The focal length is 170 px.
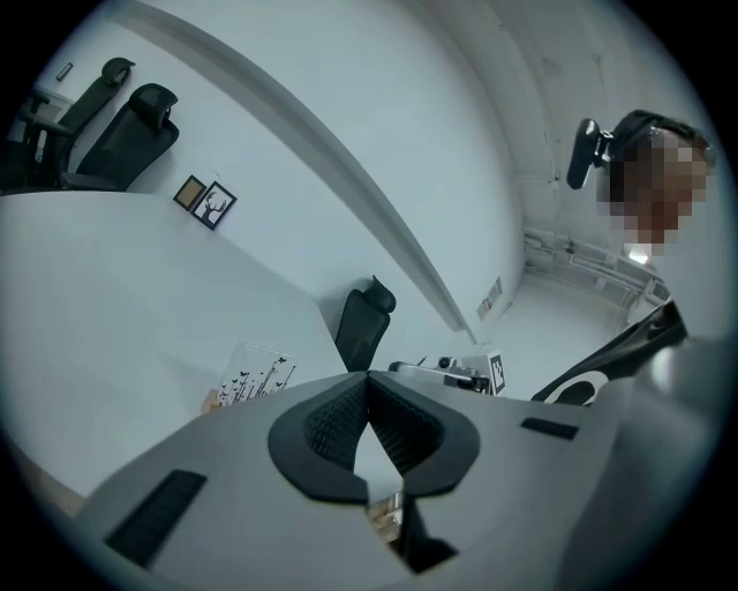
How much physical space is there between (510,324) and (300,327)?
9.364ft

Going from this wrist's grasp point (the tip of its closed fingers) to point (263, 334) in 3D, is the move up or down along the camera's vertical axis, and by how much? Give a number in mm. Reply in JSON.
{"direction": "down", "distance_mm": 57}

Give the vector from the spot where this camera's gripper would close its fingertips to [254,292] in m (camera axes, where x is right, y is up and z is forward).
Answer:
(-0.413, 0.055, 0.452)

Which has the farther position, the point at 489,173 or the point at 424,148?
the point at 489,173

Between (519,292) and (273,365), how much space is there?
10.713 ft

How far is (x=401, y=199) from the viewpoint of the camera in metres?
0.899

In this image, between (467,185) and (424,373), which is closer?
(424,373)

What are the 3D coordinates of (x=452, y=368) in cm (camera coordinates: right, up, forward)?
(12.4, -11.1, 22.9)

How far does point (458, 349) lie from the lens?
2244mm

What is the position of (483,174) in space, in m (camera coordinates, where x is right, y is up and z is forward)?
(0.971, 0.989, 1.131)

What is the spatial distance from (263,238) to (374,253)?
26.01 inches

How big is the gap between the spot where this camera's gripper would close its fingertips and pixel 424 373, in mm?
94

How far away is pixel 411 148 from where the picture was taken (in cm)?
80.3

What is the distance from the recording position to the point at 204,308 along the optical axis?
0.320 m

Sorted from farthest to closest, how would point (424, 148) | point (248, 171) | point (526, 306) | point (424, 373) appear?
point (526, 306)
point (424, 148)
point (248, 171)
point (424, 373)

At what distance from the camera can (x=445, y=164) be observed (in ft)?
3.082

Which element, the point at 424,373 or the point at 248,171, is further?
the point at 248,171

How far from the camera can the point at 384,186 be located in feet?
2.714

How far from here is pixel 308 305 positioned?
0.867m

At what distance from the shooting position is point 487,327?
2.177 meters

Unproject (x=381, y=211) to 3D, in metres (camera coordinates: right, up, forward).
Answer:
(0.083, 0.495, 1.001)

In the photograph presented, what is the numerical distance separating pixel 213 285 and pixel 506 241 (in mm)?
2474

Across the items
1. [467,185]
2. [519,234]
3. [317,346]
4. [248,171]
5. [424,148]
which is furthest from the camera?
[519,234]

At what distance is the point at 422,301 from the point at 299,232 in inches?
45.06

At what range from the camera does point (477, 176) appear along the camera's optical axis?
3.635 feet

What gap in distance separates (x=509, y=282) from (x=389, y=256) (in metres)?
2.046

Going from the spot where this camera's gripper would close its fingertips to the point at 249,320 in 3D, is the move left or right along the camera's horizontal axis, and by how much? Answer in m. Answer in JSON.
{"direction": "left", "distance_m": 0.333}
